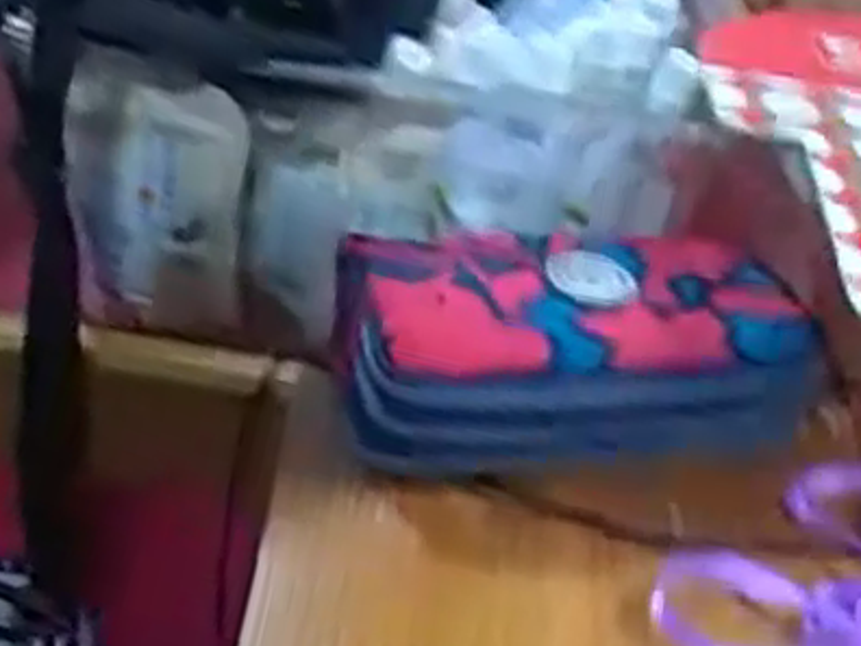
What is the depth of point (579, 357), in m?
0.505
